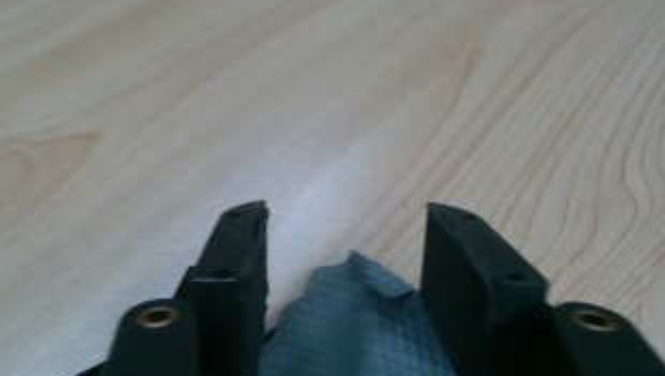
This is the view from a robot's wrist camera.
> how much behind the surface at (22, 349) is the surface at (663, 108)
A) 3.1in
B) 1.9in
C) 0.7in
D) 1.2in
A
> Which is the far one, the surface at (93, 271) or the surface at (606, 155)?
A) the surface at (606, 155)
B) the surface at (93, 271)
A
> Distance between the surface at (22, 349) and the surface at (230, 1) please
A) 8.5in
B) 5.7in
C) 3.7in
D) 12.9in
B
